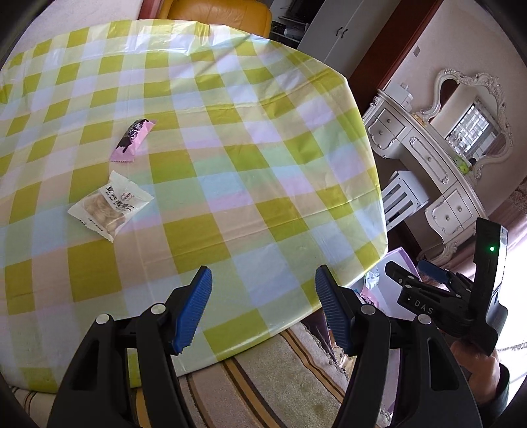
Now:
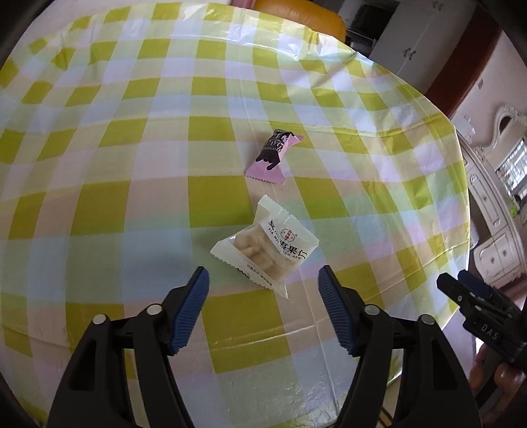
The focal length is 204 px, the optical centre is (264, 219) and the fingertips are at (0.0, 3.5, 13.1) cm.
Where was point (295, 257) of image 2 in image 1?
[125, 211]
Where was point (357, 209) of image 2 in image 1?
[208, 170]
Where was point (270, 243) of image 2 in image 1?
[106, 202]
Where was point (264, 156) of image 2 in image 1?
[121, 143]
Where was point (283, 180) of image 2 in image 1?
[132, 158]
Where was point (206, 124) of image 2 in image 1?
[94, 129]
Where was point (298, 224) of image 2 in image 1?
[136, 187]
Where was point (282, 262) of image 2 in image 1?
[114, 215]
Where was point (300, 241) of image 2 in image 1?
[135, 199]
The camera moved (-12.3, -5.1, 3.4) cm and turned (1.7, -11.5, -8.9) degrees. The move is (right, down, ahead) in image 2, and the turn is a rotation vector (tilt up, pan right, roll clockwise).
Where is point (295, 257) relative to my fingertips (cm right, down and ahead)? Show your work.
In image 1: (125, 211)
Lens distortion: too large to triangulate
Depth by eye ≈ 15.3 cm
Right of the camera = (x - centre x) × depth / focal length = (295 - 264) × 15.3 / 204 = 2.3 cm
Down from the camera = (y - centre y) × depth / focal length = (257 - 219) × 15.3 / 204 = 2.9 cm
From the fingertips = (right, down, depth) - fingertips = (2.3, 2.9, 15.3) - (0.0, 3.5, 13.1) = (2.3, -0.6, 2.2) cm
Would the fingertips close on that exact spot? no
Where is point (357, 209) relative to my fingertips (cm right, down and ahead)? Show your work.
In image 1: (208, 170)
Lens distortion: too large to triangulate
Depth by eye ≈ 23.0 cm
Right of the camera ≈ 11.4 cm
Down from the camera ≈ -1.2 cm
From the fingertips = (right, down, depth) - fingertips = (11.4, -1.2, 23.0) - (0.0, 3.5, 13.1) = (11.4, -4.7, 9.9) cm
Would the fingertips close on that exact spot? no
